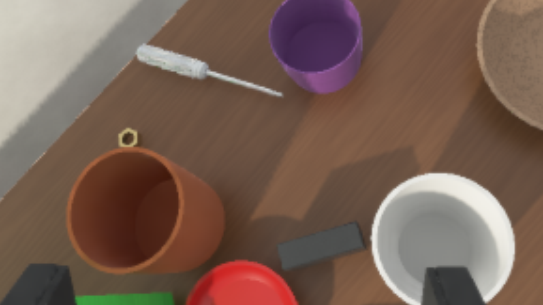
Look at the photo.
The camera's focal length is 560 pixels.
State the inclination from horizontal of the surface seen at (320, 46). 0 deg
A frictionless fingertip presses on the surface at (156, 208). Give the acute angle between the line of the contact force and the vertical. 0 deg
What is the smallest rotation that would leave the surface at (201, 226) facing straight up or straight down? 89 deg
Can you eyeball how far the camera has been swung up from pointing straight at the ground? 18 deg
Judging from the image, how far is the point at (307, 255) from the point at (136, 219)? 14.7 cm
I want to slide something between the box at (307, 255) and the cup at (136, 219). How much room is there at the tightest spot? 4.9 cm
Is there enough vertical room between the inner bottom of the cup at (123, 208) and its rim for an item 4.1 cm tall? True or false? True
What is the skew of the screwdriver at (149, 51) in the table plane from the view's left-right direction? 21 deg
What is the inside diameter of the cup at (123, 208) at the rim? 7.3 cm
